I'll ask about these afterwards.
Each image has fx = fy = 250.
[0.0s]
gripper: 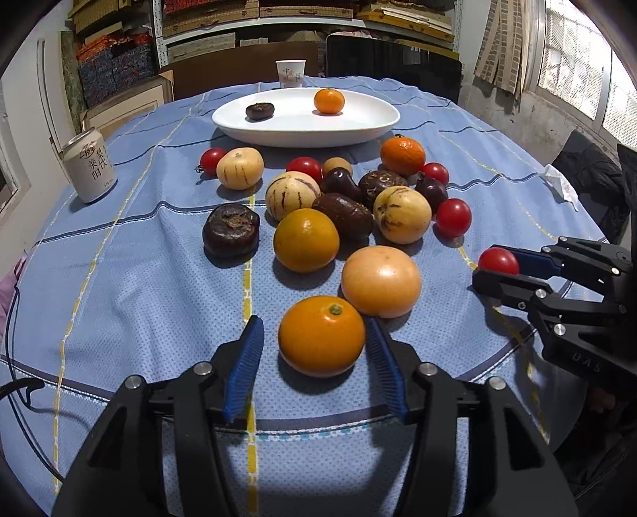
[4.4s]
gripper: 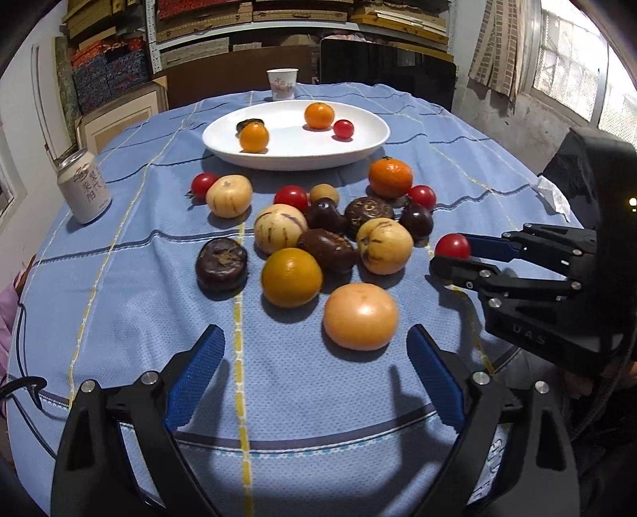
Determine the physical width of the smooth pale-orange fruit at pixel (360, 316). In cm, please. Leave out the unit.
4.3

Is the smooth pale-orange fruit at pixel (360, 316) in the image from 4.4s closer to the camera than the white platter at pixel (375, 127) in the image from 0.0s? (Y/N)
Y

